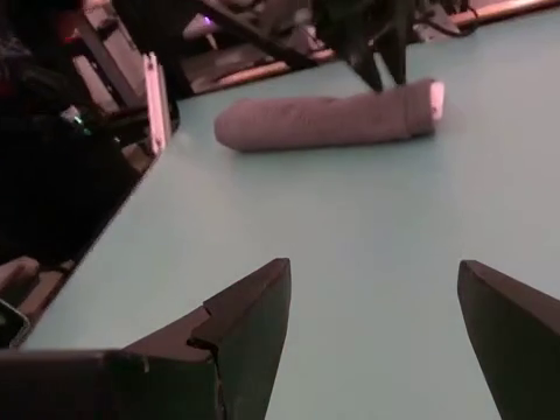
After a 40 centimetres push forward along its pointing axis, is the end effector still shy of the cloth at (295, 123)? Yes or no?

no

Looking at the gripper, is the cloth at (295, 123) off to its left or its right? Tell me briefly.

Left, that's it.

Am I to the right of the small white tag at (438, 93), meaning I should slide left? Yes or no?

no

What's the distance from my viewpoint to the small white tag at (438, 93)? Tell me briefly.

Around 35.8 centimetres.

